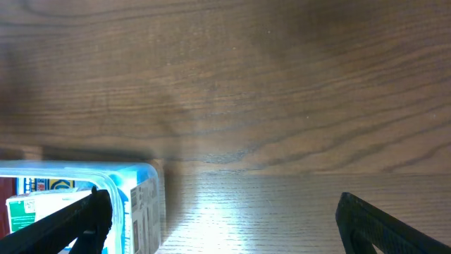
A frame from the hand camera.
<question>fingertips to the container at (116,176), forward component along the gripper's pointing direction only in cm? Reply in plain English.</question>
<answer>10.8 centimeters or so.</answer>
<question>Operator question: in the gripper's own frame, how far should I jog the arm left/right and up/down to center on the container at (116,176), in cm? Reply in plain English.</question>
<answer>The in-plane displacement from the gripper axis to the container at (116,176) amounts to 10.4 centimeters to the left and 6.5 centimeters down.</answer>
